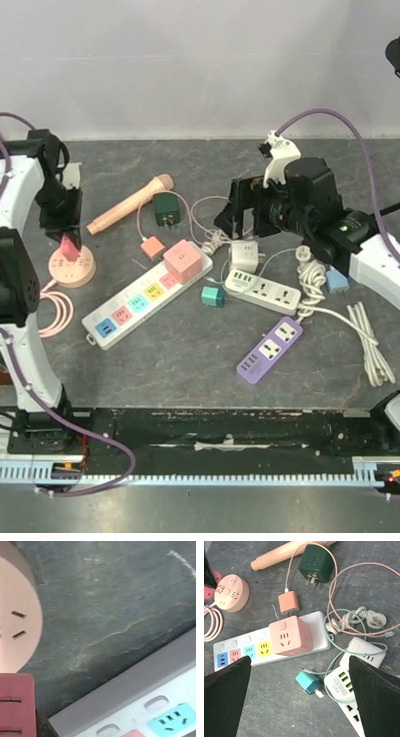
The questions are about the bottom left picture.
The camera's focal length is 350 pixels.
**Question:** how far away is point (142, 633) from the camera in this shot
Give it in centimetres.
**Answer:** 26.1 cm

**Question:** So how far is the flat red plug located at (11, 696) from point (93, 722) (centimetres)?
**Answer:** 15.7 cm

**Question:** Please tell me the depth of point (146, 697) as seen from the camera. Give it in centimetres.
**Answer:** 26.0 cm

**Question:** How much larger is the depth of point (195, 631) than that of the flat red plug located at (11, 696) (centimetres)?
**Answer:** 14.9 cm

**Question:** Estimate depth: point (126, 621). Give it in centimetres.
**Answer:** 25.0 cm

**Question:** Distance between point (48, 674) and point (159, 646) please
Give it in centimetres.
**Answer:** 8.4 cm

